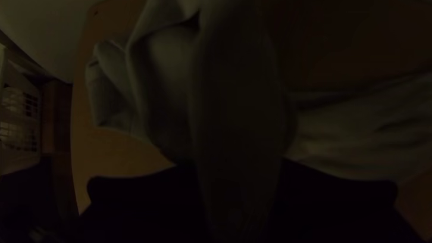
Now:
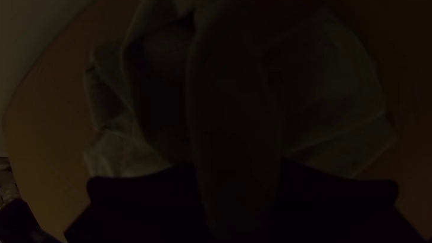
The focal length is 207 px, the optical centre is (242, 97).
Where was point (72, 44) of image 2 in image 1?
out of view
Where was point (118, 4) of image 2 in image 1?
out of view
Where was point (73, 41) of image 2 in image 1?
out of view
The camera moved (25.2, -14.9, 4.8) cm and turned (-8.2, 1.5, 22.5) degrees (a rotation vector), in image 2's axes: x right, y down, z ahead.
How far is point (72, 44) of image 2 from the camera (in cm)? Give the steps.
Same point in image 1: out of view, so can't triangulate
Depth by eye ≈ 25.3 cm
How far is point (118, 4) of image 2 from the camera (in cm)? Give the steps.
Same point in image 1: out of view, so can't triangulate
Depth by eye ≈ 25.7 cm
